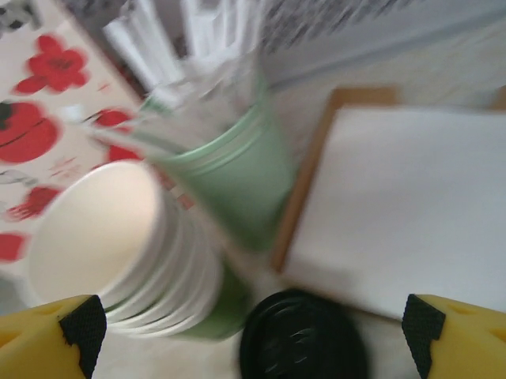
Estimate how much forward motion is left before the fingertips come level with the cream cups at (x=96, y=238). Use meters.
0.108
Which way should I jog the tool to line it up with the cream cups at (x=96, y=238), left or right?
left
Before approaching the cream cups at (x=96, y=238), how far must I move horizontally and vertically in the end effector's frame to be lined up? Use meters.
left by 0.107, then down by 0.047
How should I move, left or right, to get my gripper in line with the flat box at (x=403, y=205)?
right
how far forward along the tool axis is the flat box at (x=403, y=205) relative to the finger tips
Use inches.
6.5
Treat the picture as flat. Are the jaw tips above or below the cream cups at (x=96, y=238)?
below
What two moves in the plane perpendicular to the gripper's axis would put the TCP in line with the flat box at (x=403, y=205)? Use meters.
right by 0.129, then down by 0.053
